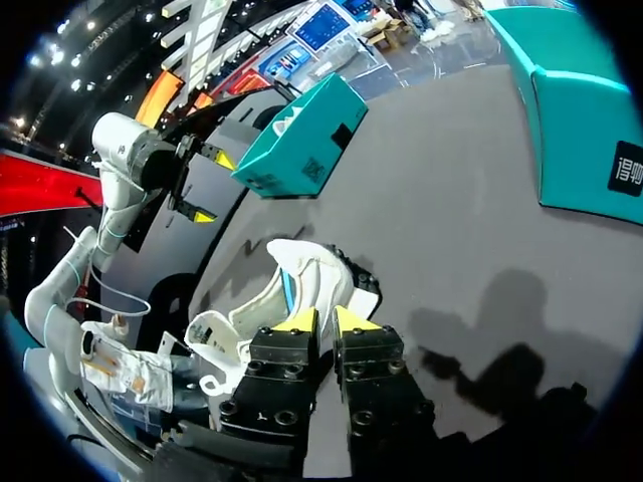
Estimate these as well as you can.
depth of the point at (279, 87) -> 262.7 cm
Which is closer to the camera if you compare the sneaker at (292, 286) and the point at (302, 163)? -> The sneaker at (292, 286)
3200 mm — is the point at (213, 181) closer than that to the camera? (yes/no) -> Yes
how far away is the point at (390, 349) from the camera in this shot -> 7.5 cm
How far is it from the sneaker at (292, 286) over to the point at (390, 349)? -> 13.8 cm
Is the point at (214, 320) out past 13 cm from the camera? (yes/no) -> Yes
